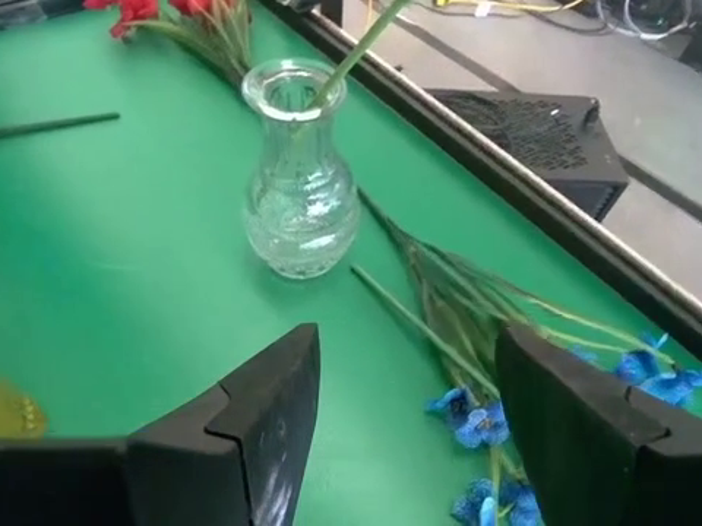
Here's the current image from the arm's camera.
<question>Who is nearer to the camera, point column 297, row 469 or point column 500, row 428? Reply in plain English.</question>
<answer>In the depth comparison of point column 297, row 469 and point column 500, row 428, the closer one is point column 297, row 469.</answer>
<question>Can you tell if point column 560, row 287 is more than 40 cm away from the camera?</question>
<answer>no</answer>
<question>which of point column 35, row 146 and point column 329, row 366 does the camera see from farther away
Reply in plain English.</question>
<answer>Of point column 35, row 146 and point column 329, row 366, the one farther from the camera is point column 35, row 146.</answer>
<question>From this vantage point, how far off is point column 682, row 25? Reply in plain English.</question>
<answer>Seen from the camera, point column 682, row 25 lies at a depth of 218.2 cm.</answer>
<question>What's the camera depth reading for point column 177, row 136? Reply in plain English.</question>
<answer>The distance from the camera to point column 177, row 136 is 40.9 cm.</answer>
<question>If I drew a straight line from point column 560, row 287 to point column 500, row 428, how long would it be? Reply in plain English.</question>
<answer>Measured in 3D, the distance from point column 560, row 287 to point column 500, row 428 is 13.2 cm.</answer>
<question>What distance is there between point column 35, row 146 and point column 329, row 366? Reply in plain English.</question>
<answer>In the real scene, point column 35, row 146 and point column 329, row 366 are separated by 30.5 cm, point to point.</answer>
